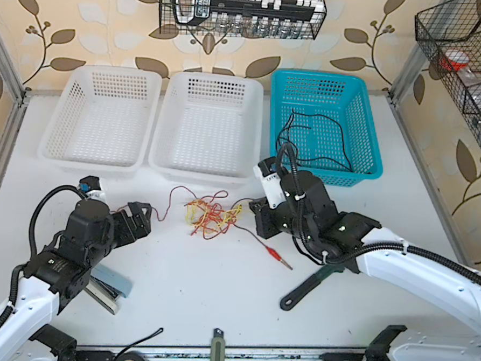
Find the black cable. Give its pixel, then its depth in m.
(283, 134), 1.112 m
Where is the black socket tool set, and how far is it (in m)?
(196, 2), 0.857 m
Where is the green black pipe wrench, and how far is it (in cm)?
(286, 301), 83.4 cm
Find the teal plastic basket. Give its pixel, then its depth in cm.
(334, 114), 116.6 cm
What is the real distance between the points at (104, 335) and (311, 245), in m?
0.48
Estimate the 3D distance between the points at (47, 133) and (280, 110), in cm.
66.2
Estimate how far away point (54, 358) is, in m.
0.63
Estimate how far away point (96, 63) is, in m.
1.18
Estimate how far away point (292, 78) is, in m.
1.15
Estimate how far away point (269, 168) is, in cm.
74.0
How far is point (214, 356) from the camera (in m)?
0.76
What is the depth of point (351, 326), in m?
0.81
